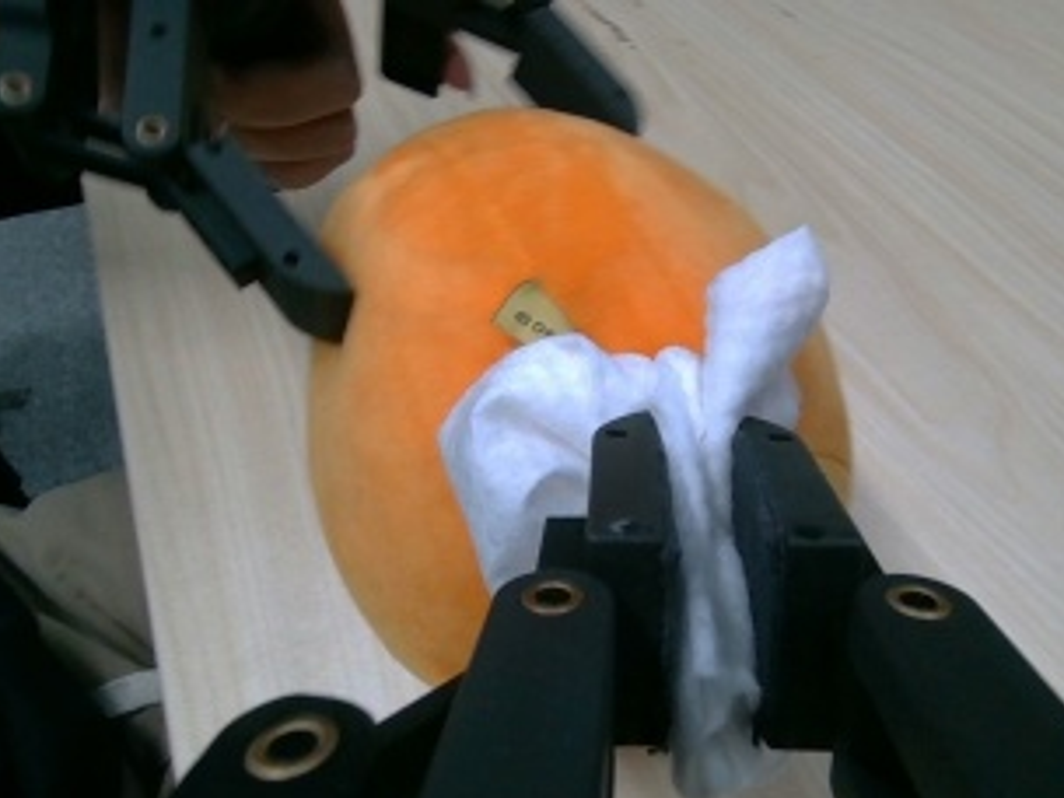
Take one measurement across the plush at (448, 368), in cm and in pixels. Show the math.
True size ~ 9.7 cm
Opposite edges: (326, 532), (623, 134)
Size in the image = sqrt((623 - 326)**2 + (532 - 134)**2) = 497 px
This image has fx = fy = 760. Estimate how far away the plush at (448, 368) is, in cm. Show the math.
Distance = focal length * true size / size in the image = 760 * 9.7 / 497 = 14.8 cm
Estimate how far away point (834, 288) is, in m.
0.27
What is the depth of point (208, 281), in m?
0.30
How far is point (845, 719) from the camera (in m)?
0.07
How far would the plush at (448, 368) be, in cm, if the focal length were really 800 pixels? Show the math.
Distance = focal length * true size / size in the image = 800 * 9.7 / 497 = 15.6 cm
